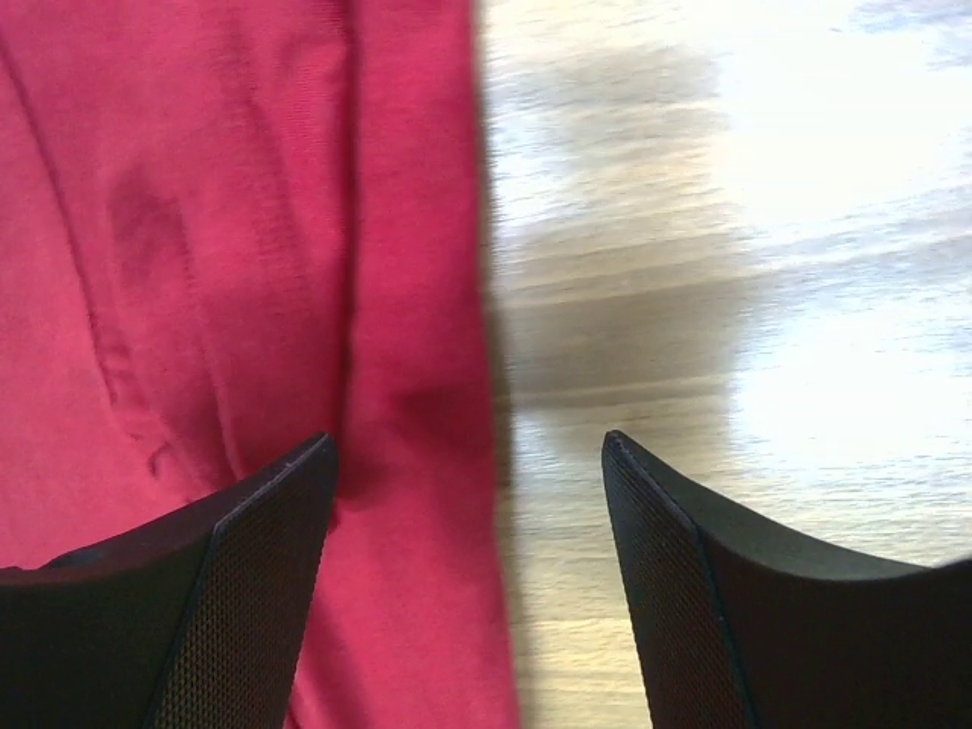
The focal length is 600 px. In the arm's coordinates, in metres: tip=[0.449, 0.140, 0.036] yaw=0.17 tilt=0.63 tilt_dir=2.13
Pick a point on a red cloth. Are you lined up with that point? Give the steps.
Red cloth: at (237, 181)
Going straight down, the gripper lands at: (484, 422)
Error right in the picture ≈ -0.065 m
Error up in the picture ≈ 0.065 m
Picture right, in the arm's axes = (cos(yaw), sin(yaw)) = (cos(0.17), sin(0.17)) = (0.986, 0.169)
Picture up, in the arm's axes = (-sin(yaw), cos(yaw)) = (-0.169, 0.986)
Move = error right × picture right + error up × picture up = -0.065 × (0.986, 0.169) + 0.065 × (-0.169, 0.986) = (-0.075, 0.053) m
New position = tip + move = (0.449, 0.140) + (-0.075, 0.053) = (0.374, 0.193) m
Distance to move = √((-0.075)² + 0.053²) = 0.092 m
Lined up (within 0.02 m)? 0.092 ≥ 0.02, so no
